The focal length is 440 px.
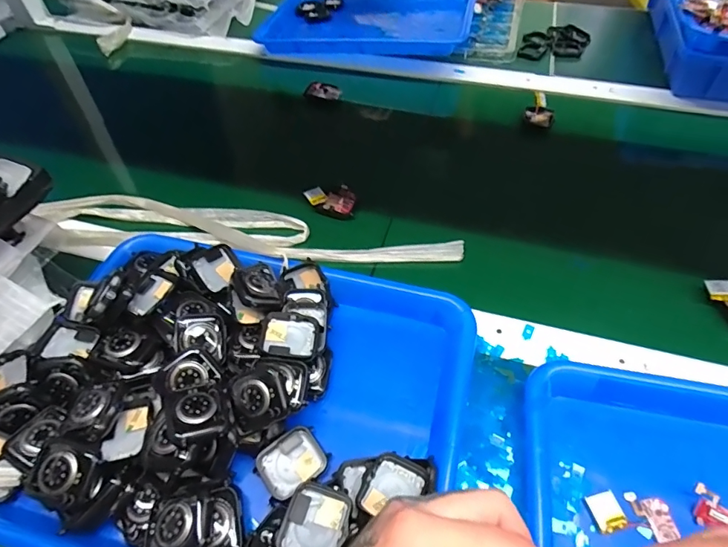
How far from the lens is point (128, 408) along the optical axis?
12.36 inches

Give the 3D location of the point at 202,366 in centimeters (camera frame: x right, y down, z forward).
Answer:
(-11.8, 6.8, 32.3)

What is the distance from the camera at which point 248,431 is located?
12.07 inches

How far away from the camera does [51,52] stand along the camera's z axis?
783mm

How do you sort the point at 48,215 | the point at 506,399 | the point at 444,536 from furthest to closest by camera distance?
the point at 48,215
the point at 506,399
the point at 444,536

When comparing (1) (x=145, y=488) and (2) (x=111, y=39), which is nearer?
(1) (x=145, y=488)

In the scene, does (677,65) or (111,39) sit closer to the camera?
(677,65)

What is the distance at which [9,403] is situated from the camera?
30.6 centimetres

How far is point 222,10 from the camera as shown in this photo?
73.2cm

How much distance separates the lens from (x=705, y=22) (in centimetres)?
56.1

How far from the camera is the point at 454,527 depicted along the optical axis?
0.177 m

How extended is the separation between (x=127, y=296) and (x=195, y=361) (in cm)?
8.1

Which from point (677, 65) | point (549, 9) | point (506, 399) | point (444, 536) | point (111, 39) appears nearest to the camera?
point (444, 536)

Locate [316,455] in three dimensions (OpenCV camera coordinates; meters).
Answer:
(-0.034, 0.129, 0.315)

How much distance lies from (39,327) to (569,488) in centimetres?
40.7

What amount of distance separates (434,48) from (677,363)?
0.512 m

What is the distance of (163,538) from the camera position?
267 millimetres

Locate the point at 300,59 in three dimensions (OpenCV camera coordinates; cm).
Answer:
(-9.9, -33.4, 68.9)

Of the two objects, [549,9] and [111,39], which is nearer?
[111,39]

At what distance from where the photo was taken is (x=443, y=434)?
310 mm

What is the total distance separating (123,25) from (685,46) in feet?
2.713

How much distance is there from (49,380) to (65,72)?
73.1 centimetres

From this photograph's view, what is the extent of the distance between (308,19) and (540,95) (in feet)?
1.370
